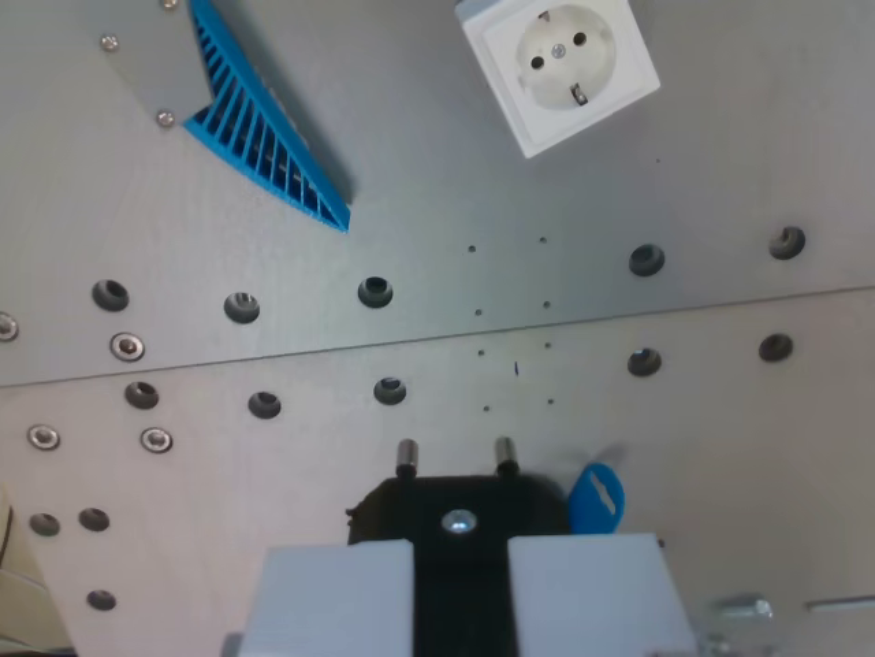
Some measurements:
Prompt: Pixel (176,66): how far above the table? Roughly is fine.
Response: Measured up from the table, pixel (176,66) is at 4 centimetres.

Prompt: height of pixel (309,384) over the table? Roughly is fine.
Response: Pixel (309,384) is 0 centimetres above the table.

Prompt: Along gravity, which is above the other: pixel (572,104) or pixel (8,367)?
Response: Of pixel (572,104) and pixel (8,367), pixel (572,104) is higher.

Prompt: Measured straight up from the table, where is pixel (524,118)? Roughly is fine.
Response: Relative to the table, the height of pixel (524,118) is 5 centimetres.

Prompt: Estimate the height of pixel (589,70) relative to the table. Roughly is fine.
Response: Measured up from the table, pixel (589,70) is at 4 centimetres.

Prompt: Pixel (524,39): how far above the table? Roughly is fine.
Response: Measured up from the table, pixel (524,39) is at 5 centimetres.

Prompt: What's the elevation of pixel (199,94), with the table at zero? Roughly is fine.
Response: Pixel (199,94) is 4 centimetres above the table.

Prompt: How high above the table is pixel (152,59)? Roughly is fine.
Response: Relative to the table, the height of pixel (152,59) is 4 centimetres.

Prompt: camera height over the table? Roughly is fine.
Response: The camera is 39 centimetres above the table.

